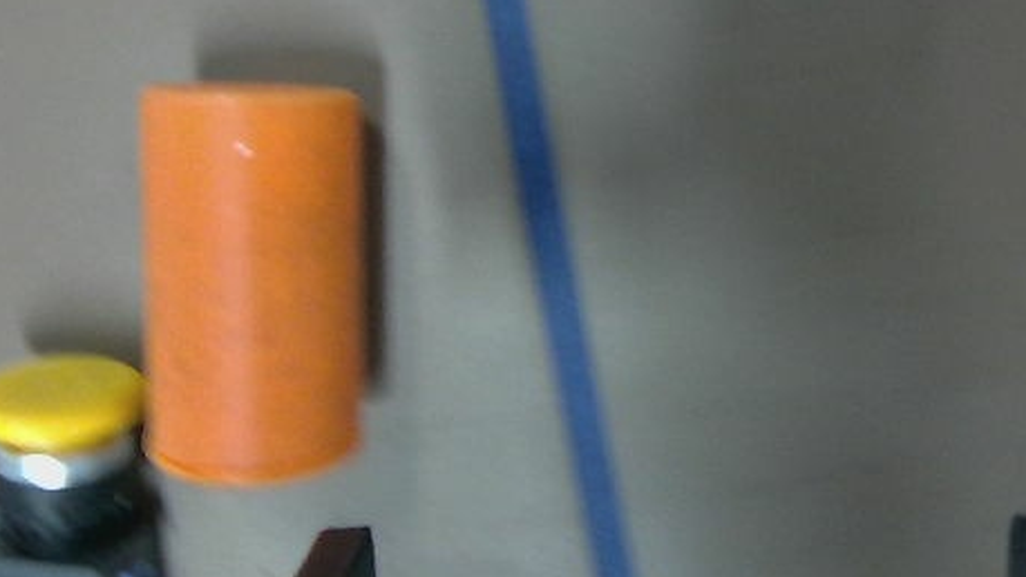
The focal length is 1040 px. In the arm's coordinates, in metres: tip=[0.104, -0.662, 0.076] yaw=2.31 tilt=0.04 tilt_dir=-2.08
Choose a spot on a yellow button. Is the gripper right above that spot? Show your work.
Yellow button: at (52, 403)
Spot straight below the gripper: (662, 386)
Offset right in the image ≈ -0.140 m
Offset up in the image ≈ 0.002 m
Image right, in the arm's axes = (cos(yaw), sin(yaw)) = (cos(2.31), sin(2.31)) = (-0.674, 0.739)
Image up, in the arm's axes = (-sin(yaw), cos(yaw)) = (-0.739, -0.674)
Move = offset right × image right + offset up × image up = -0.140 × (-0.674, 0.739) + 0.002 × (-0.739, -0.674) = (0.093, -0.105) m
New position = tip + move = (0.104, -0.662) + (0.093, -0.105) = (0.197, -0.767) m
Distance to move = √(0.093² + (-0.105)²) = 0.140 m
Lined up (within 0.02 m)? 0.140 ≥ 0.02, so no
